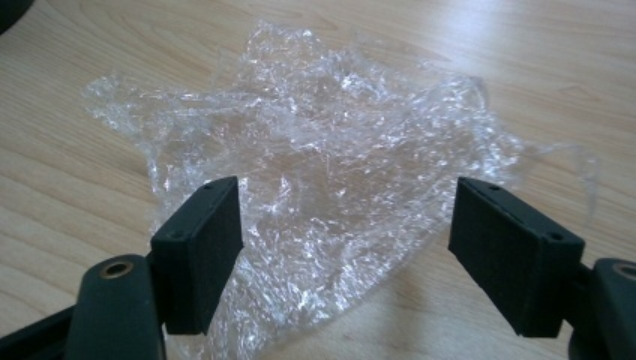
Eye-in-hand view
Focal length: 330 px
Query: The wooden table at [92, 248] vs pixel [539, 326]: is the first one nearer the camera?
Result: No
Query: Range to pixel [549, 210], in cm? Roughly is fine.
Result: 14 centimetres
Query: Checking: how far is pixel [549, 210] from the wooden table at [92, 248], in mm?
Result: 185 millimetres
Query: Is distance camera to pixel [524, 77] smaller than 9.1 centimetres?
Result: No
